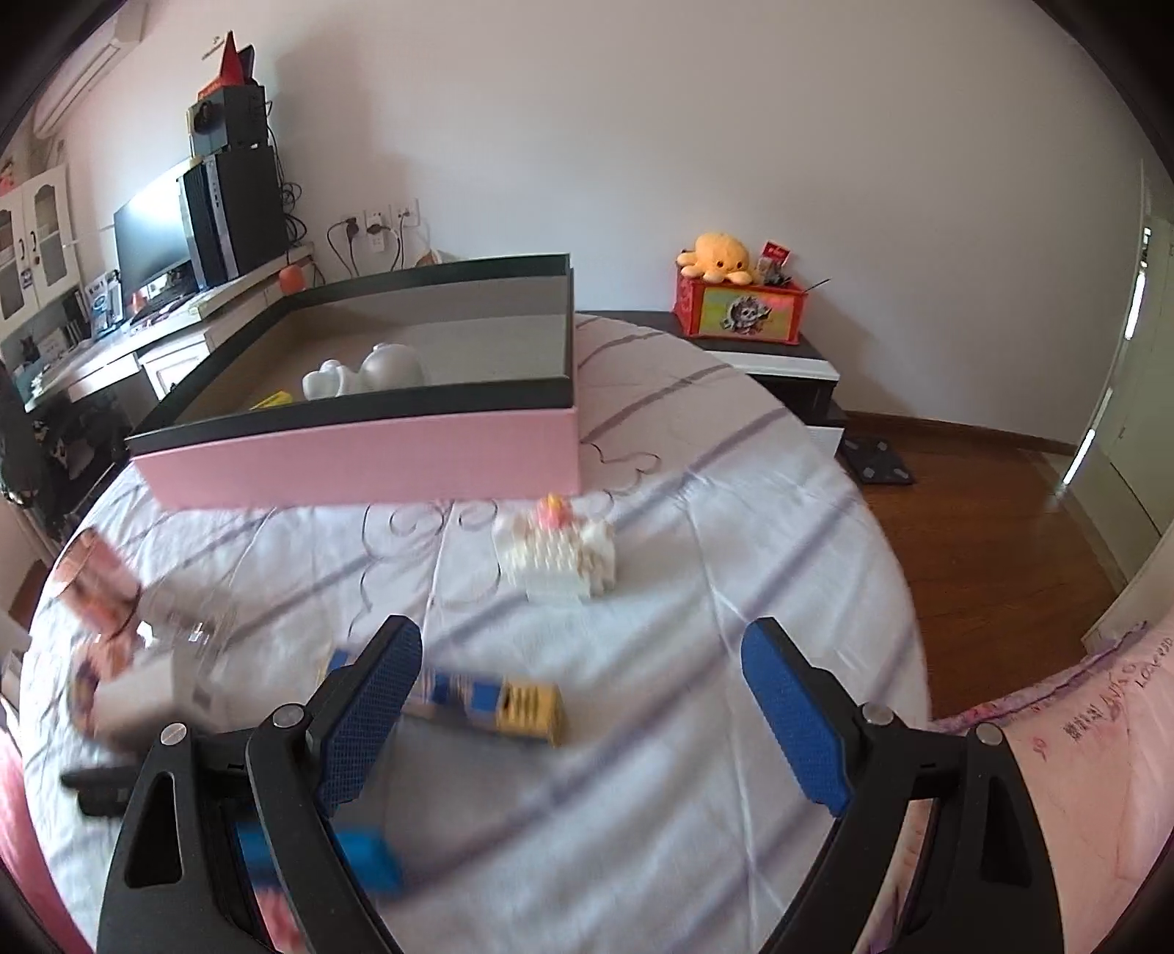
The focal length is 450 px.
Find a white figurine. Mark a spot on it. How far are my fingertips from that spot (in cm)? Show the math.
Where the fingertips would meet: pixel (582, 627), depth ≈ 12.9 cm
White figurine: pixel (556, 555), depth ≈ 15.3 cm
Forward = object depth - fingertip depth = 15.3 - 12.9 = 2.4 cm
Right of the fingertips ≈ -0.8 cm
Down from the fingertips ≈ -1.9 cm
Total distance = √(forward² + right² + down²) = √(2.4² + (-0.8)² + (-1.9)²) = 3.2 cm
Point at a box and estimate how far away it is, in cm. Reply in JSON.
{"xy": [752, 312], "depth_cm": 104.1}
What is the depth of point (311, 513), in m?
0.203
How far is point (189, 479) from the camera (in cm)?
19.2
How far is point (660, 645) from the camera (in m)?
0.148
